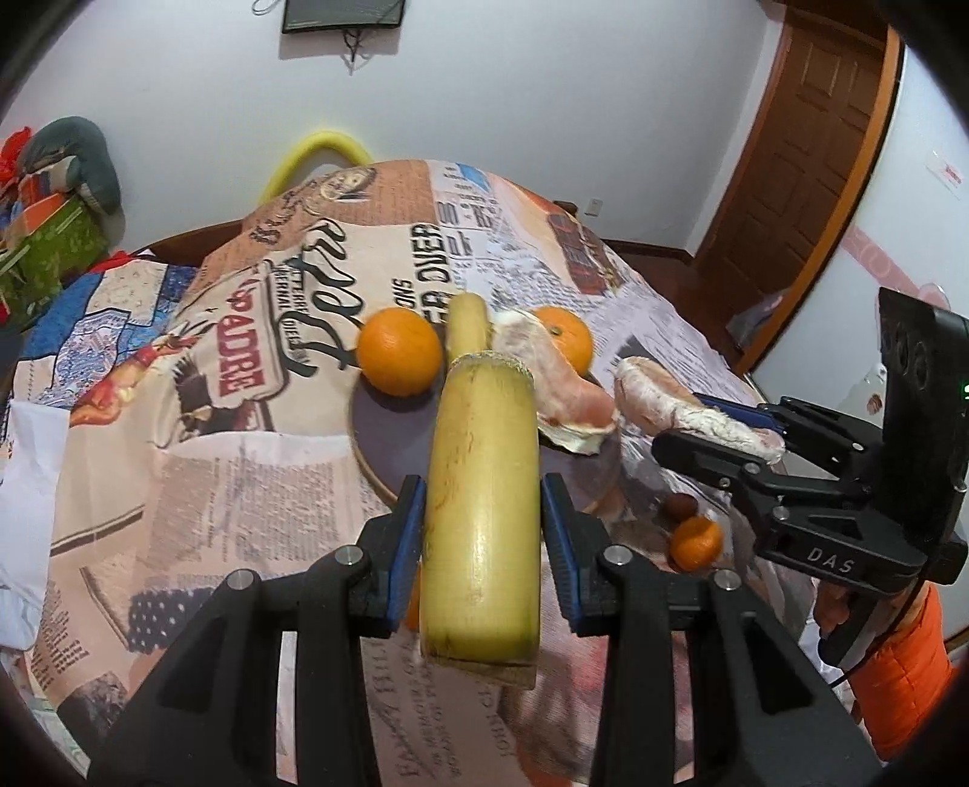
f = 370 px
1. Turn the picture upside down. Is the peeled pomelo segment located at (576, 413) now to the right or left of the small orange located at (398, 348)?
left
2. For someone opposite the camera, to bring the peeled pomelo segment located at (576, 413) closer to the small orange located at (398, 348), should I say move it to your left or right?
right
